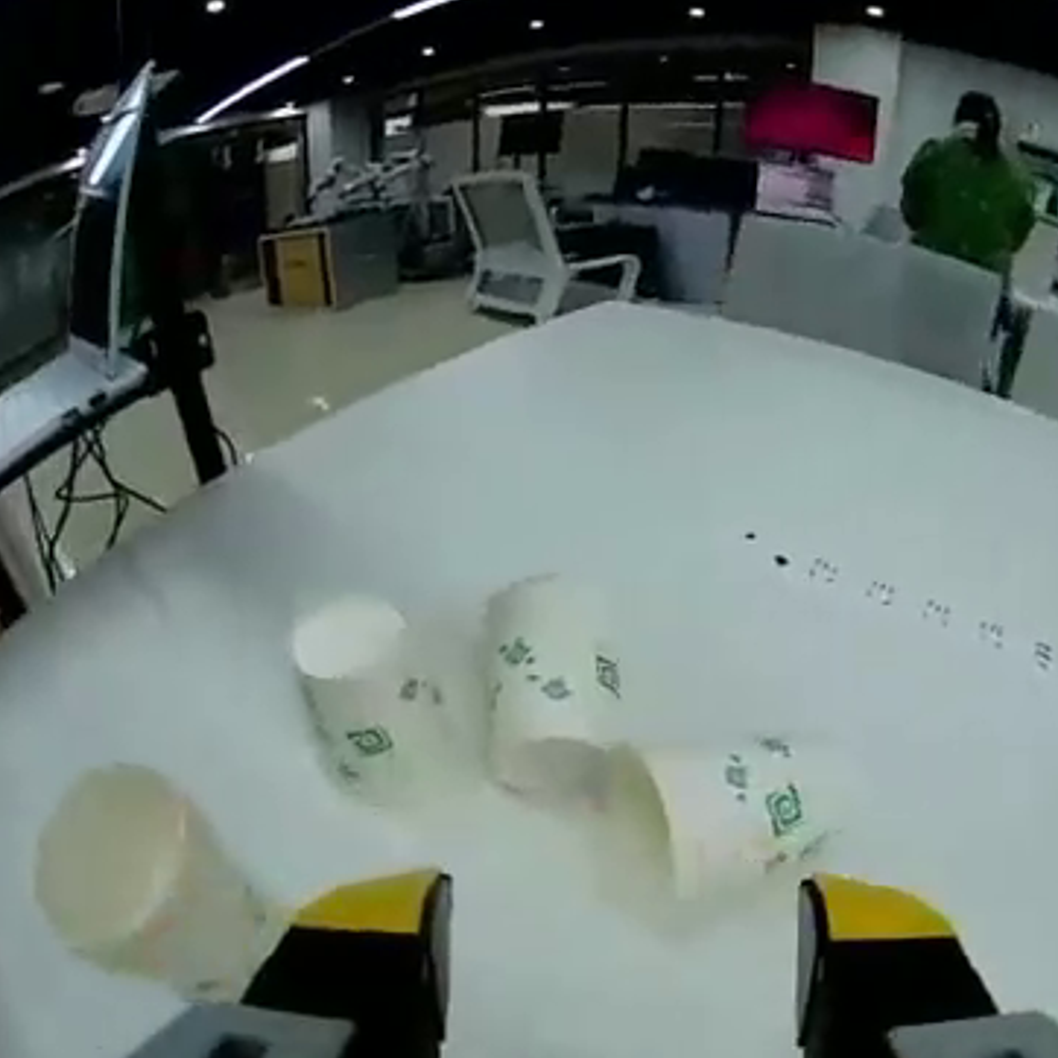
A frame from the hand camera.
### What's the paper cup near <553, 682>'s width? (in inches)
Around 2.3 in.

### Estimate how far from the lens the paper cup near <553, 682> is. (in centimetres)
Around 25.4 cm.

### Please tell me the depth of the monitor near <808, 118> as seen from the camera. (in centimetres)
Around 192.7 cm.

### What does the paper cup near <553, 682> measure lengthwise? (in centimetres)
Around 10.2 cm.

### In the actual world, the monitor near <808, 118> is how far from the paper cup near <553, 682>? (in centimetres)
Around 270.2 cm.

